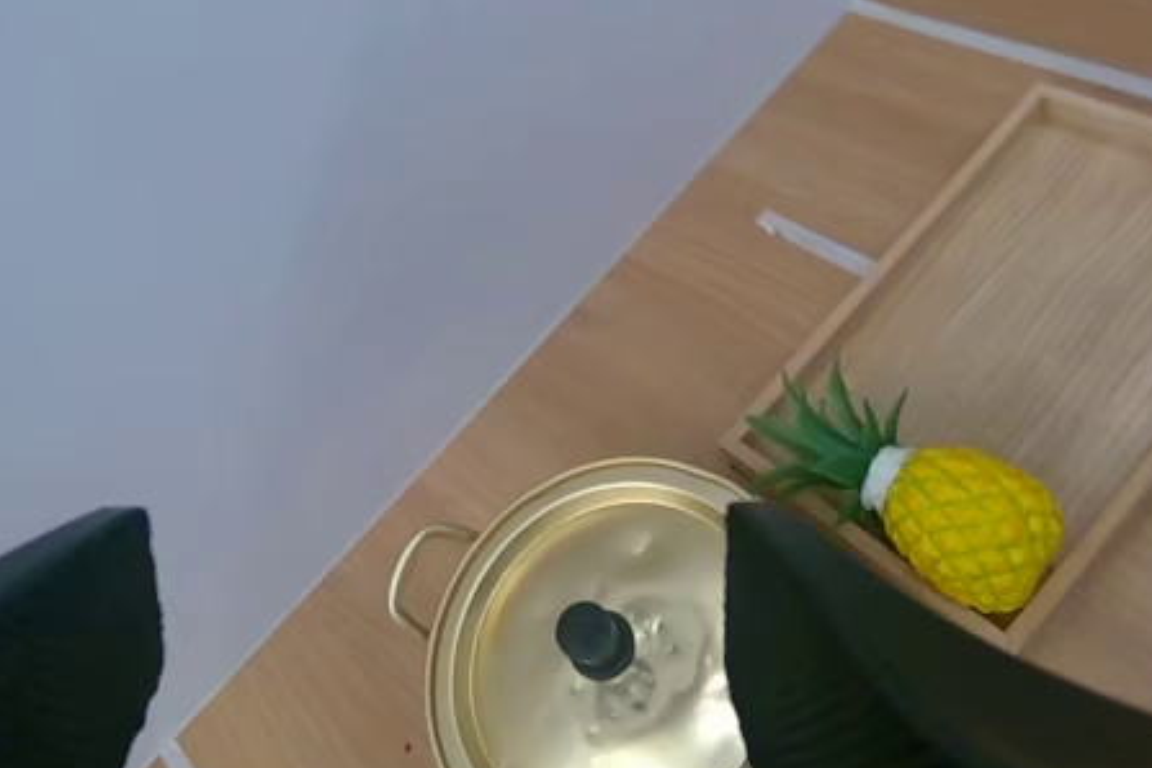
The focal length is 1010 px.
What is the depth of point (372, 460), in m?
0.564
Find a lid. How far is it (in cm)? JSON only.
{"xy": [583, 715], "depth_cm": 39.6}
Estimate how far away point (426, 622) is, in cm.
53.7
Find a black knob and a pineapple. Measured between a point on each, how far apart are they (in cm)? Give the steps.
Black knob: pixel (594, 637), depth ≈ 38.5 cm
Pineapple: pixel (967, 516), depth ≈ 38.2 cm
Offset across the image ≈ 15.1 cm
Depth offset = 38.5 - 38.2 = 0.3 cm
Distance = sqrt(offset across the image^2 + depth offset^2) = sqrt(15.1^2 + 0.3^2) = 15.1 cm
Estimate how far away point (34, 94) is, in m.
0.366
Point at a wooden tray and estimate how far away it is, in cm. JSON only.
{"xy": [1086, 292], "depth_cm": 47.1}
